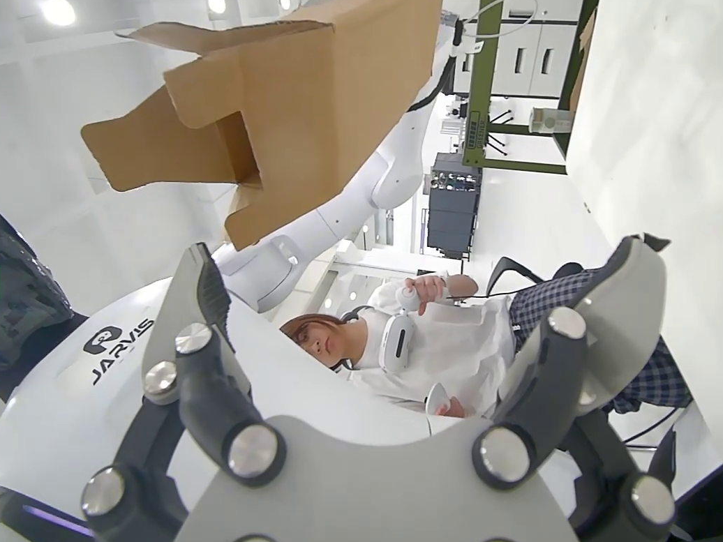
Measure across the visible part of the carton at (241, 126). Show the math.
Actual span: about 17.3 cm
Edge pixels: (94, 156), (418, 92)
Span in pixels = sqrt((418 - 94)^2 + (156 - 92)^2) = 330 px
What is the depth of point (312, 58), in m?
0.13
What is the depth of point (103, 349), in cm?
29.6
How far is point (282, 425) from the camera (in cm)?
6.2
